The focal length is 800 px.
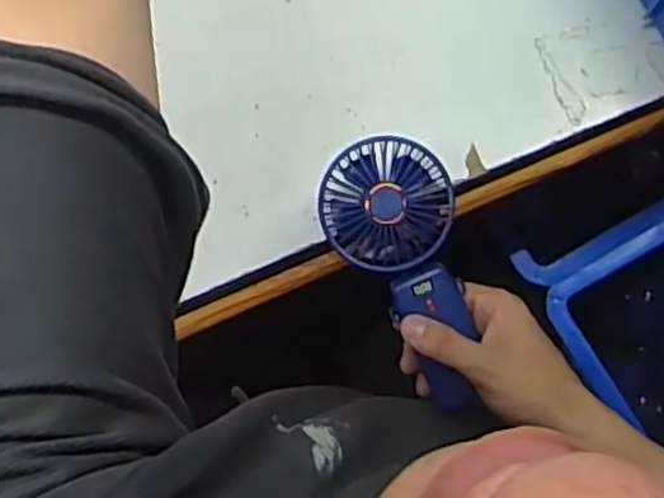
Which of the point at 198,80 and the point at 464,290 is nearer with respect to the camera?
the point at 464,290

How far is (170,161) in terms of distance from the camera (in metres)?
0.260

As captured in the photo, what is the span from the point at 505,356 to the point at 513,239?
0.952 ft

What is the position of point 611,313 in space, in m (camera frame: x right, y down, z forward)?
(0.312, 0.072, 0.905)

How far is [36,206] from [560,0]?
19.21 inches

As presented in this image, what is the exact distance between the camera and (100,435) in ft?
0.748

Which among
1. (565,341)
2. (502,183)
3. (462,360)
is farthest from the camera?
(565,341)

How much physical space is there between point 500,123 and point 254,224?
196 mm

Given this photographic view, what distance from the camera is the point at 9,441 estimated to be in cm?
21.3

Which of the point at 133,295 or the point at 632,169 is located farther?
the point at 632,169

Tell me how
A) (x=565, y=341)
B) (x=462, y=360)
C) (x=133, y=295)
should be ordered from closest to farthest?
(x=133, y=295), (x=462, y=360), (x=565, y=341)

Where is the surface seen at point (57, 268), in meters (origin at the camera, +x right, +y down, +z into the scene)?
(-0.077, 0.006, 0.223)

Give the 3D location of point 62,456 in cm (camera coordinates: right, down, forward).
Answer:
(-7.3, 5.7, 21.8)

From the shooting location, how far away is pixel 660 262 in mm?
871

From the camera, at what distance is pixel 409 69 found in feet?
2.005

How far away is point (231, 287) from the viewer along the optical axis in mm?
589

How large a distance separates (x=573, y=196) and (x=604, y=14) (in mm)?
220

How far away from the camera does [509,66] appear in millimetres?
604

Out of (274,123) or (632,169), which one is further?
(632,169)

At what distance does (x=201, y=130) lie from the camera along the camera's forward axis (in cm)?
59.6

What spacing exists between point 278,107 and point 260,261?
11.7cm

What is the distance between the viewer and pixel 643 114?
60.1 cm

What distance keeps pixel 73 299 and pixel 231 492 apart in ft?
0.317
